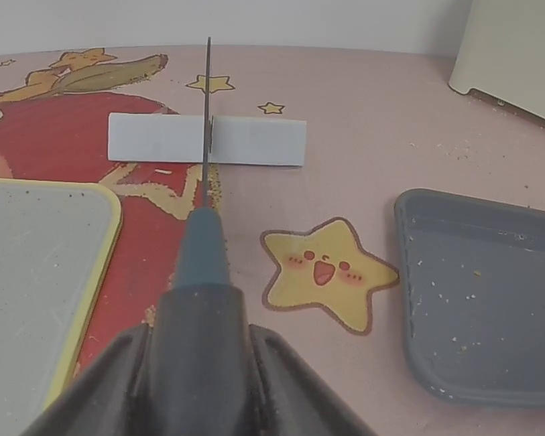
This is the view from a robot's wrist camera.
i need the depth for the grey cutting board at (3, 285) Its depth is about 11.8 cm.
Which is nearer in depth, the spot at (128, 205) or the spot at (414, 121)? The spot at (128, 205) is closer.
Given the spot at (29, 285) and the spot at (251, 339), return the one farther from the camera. The spot at (29, 285), I'd say.
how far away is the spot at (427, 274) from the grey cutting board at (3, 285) I'd say 17.8 cm.
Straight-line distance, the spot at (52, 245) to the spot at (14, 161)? That's roughly 8.6 cm.
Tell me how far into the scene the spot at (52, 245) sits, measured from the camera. It's about 13.7 cm away.
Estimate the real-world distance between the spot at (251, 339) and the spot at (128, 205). It's about 10.8 cm.
